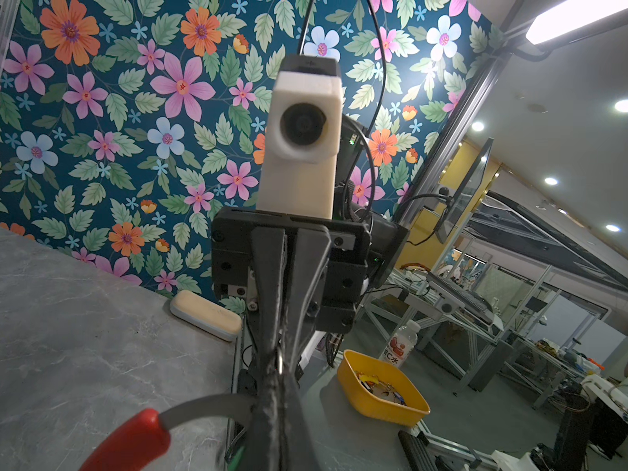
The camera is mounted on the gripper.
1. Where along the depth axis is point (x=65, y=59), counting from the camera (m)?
0.519m
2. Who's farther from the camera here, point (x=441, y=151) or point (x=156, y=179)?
point (x=441, y=151)
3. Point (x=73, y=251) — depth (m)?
0.614m
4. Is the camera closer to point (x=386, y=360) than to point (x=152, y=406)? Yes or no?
no
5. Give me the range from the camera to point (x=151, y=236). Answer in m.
0.653m
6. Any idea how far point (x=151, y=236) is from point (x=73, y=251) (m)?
0.200m
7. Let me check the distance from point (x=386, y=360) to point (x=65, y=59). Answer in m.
1.134m
